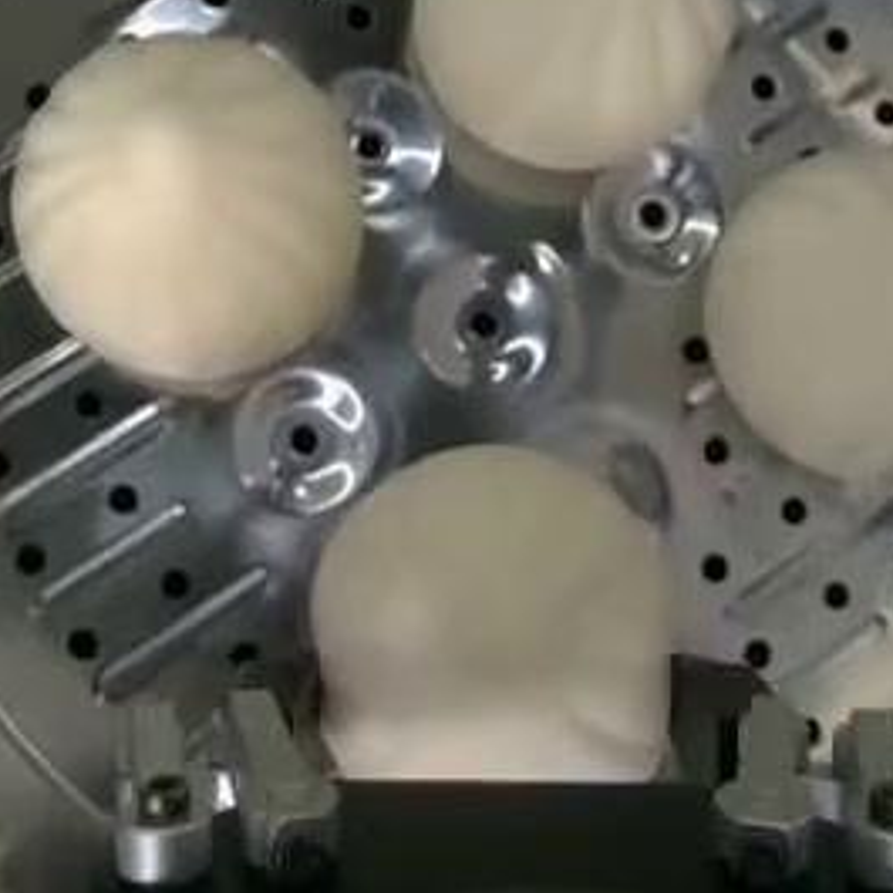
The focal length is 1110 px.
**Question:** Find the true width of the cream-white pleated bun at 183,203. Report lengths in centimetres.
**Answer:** 7.2 centimetres.

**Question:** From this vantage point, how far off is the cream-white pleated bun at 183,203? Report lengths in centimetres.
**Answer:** 21.9 centimetres.

